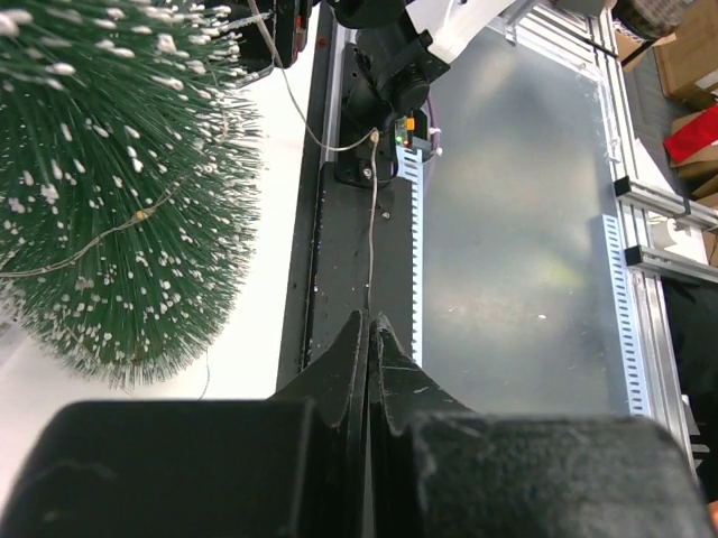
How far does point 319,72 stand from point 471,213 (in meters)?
0.262

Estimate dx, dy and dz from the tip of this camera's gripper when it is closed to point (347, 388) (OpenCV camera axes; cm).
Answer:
(-0.4, 0.4, -6.5)

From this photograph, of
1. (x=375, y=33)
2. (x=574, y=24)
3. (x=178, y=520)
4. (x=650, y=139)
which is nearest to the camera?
(x=178, y=520)

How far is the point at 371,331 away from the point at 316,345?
0.315 m

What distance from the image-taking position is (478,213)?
22.90 inches

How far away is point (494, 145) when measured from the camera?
63.5cm

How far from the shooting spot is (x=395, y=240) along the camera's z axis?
506 millimetres

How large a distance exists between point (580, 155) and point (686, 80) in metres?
2.638

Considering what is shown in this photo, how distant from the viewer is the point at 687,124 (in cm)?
252.3

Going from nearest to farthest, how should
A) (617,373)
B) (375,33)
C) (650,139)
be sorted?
(375,33)
(617,373)
(650,139)

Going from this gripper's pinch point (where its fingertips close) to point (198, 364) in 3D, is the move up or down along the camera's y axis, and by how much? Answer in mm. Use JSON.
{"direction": "down", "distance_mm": 64}

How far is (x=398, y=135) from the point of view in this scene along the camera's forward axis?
55.4 cm

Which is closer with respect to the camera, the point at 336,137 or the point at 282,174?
the point at 282,174

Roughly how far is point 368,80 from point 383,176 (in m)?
0.107

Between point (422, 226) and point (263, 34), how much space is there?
1.207ft

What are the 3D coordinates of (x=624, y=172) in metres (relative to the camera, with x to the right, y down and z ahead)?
(0.454, -0.171, 0.759)

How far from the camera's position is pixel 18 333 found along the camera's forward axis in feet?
1.080

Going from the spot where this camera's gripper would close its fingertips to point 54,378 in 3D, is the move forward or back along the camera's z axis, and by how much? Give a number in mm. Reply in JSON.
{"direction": "forward", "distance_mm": 183}

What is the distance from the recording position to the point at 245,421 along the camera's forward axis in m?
0.033

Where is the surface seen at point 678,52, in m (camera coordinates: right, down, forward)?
(1.939, -1.347, 2.682)

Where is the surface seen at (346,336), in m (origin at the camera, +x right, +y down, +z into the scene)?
(-0.005, 0.018, 0.119)

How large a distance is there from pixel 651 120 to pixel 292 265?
2.874 m

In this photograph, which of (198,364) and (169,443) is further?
(198,364)

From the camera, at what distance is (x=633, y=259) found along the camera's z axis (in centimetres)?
69.0

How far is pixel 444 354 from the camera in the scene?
0.495m

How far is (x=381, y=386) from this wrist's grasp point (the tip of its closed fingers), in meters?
0.064

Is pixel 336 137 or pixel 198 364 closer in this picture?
pixel 198 364
